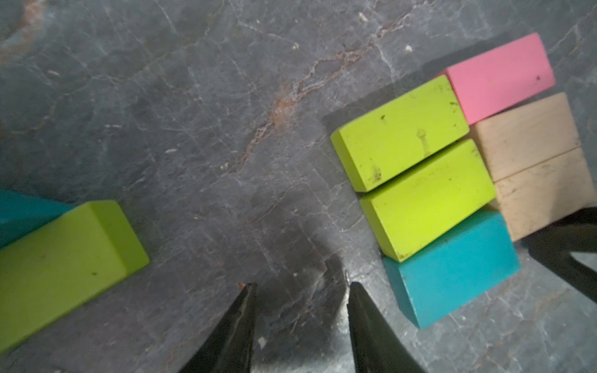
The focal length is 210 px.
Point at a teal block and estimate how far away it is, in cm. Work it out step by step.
Position in the image: (471, 258)
Edges: (396, 297), (510, 239)
Size in pixels = √((510 − 396)² + (297 − 239)²) = 128 px
Real size ≈ 6.2 cm
Depth = focal length × real size ÷ size in pixels = 210 × 6.2 ÷ 128 = 10.2 cm
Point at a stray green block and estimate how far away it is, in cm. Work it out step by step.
Position in the image: (380, 144)
Edges: (385, 104), (416, 163)
Size in pixels = √((416 − 385)² + (163 − 104)²) = 67 px
Real size ≈ 2.9 cm
Depth = focal length × real size ÷ size in pixels = 210 × 2.9 ÷ 67 = 9.1 cm
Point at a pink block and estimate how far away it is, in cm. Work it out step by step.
Position in the image: (498, 78)
Edges: (489, 50), (514, 104)
Size in pixels = √((514 − 489)² + (104 − 50)²) = 60 px
Real size ≈ 2.9 cm
Depth = focal length × real size ÷ size in pixels = 210 × 2.9 ÷ 60 = 10.2 cm
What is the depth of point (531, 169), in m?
0.107
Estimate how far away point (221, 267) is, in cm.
9.5
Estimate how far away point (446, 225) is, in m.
0.098
